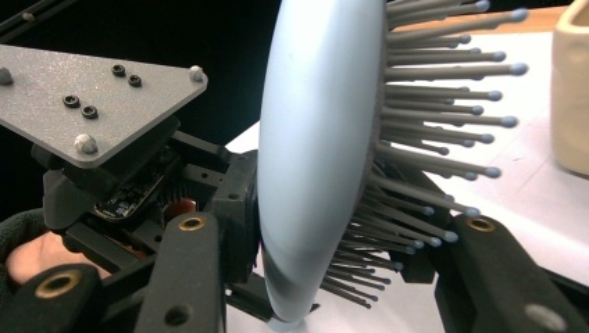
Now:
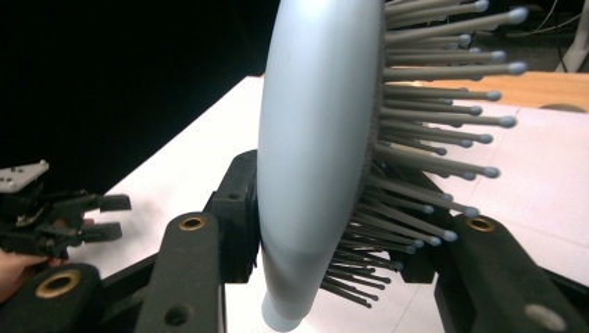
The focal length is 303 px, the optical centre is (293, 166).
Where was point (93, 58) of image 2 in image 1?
[204, 32]
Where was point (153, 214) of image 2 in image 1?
hidden
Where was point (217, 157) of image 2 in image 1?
hidden
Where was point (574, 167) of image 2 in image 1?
out of view
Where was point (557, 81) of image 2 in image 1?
out of view
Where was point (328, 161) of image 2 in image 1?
moved
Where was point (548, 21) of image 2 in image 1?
out of view
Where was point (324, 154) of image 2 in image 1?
moved
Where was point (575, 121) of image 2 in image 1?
out of view
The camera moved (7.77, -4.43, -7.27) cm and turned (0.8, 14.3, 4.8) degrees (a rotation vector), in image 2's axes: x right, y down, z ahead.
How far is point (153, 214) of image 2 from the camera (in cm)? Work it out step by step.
In image 1: hidden, so can't triangulate
Estimated depth ≈ 44.2 cm
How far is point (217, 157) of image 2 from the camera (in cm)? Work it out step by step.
In image 1: hidden, so can't triangulate
Estimated depth ≈ 48.8 cm
